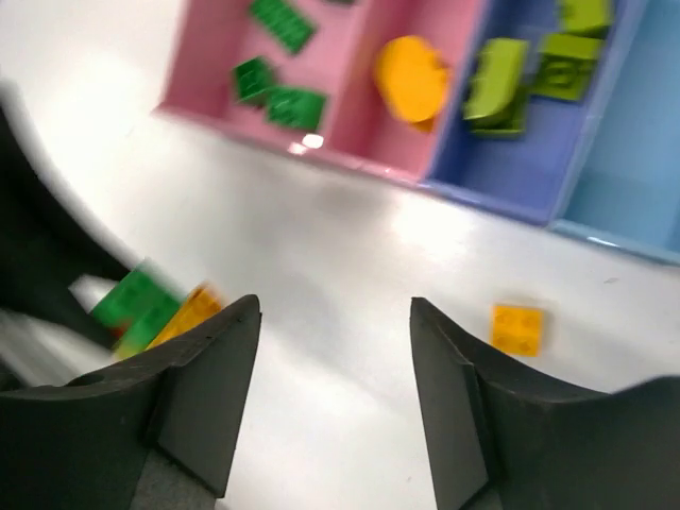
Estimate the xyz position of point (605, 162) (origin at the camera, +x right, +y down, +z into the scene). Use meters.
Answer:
(0.169, -0.059, 0.272)

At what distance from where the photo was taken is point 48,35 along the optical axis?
1.597 feet

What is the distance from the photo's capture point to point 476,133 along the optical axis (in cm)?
28.8

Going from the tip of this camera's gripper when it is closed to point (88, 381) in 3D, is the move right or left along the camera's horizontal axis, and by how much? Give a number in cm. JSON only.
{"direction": "left", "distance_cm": 4.1}

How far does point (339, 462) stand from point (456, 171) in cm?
25.3

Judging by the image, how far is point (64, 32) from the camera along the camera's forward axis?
47.6cm

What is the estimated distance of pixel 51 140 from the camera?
48.5 cm

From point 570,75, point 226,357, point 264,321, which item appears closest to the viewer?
point 226,357

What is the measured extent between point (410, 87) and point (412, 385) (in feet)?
0.72

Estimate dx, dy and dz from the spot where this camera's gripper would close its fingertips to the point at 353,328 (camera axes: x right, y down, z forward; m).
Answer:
(0.009, 0.044, 0.192)

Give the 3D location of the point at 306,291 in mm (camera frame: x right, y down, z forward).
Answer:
(-37, 34, 358)

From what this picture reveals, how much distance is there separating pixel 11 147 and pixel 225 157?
8.11 inches

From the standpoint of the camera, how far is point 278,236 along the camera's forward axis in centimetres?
36.8

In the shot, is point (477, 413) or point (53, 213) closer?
point (477, 413)

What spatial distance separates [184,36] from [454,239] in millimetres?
262

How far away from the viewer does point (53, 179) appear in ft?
1.58

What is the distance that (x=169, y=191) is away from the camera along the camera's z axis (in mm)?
415

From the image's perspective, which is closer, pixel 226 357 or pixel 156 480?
pixel 156 480

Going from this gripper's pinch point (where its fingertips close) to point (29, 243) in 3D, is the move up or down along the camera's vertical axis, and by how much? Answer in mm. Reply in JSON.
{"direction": "up", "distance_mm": 23}

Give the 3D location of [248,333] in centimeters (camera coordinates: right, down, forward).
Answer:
(-3.3, 2.6, 13.6)

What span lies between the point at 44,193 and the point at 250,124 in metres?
0.20

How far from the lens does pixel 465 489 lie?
79mm

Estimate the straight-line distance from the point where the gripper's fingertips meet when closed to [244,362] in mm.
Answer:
36

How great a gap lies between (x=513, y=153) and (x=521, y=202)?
1.38 inches

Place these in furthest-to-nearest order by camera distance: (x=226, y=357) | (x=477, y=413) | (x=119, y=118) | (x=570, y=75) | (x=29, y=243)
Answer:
(x=119, y=118), (x=570, y=75), (x=29, y=243), (x=226, y=357), (x=477, y=413)

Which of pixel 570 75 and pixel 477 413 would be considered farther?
pixel 570 75

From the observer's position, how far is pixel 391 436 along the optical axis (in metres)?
0.33
